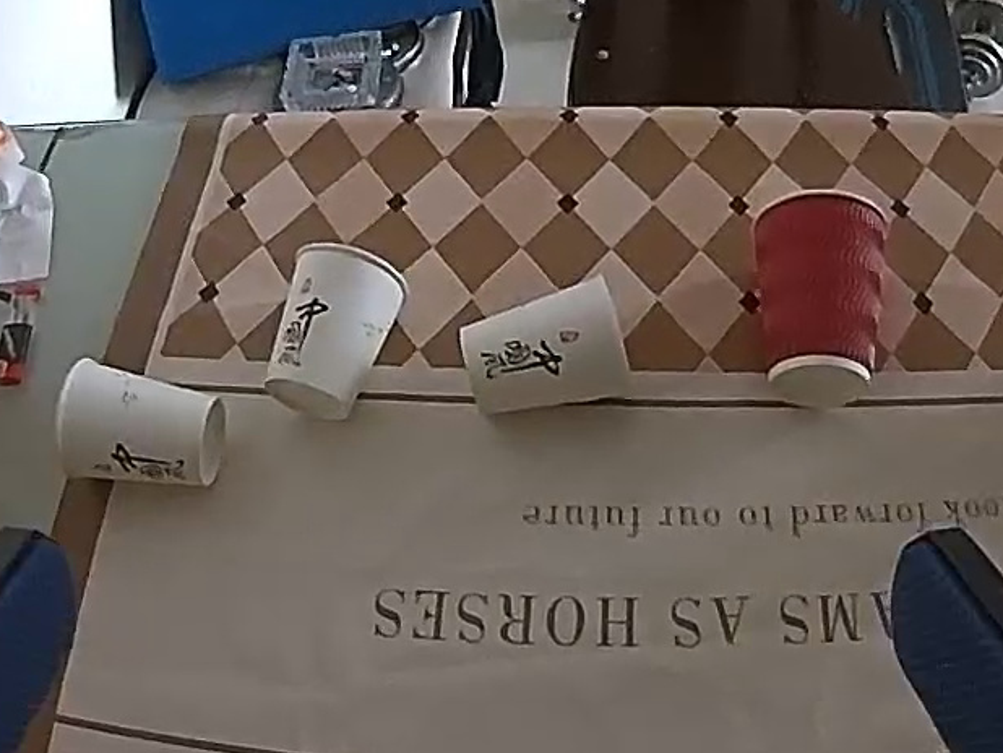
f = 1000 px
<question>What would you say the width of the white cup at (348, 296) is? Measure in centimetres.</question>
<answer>That'd be about 6.0 centimetres.</answer>
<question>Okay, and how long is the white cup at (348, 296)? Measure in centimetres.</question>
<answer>Around 10.1 centimetres, longest side.</answer>
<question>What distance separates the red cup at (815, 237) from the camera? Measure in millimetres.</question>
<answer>About 561 millimetres.</answer>
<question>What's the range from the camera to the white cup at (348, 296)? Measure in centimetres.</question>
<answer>58.0 centimetres or so.</answer>
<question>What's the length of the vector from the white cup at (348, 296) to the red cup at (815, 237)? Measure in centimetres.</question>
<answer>Around 27.6 centimetres.</answer>
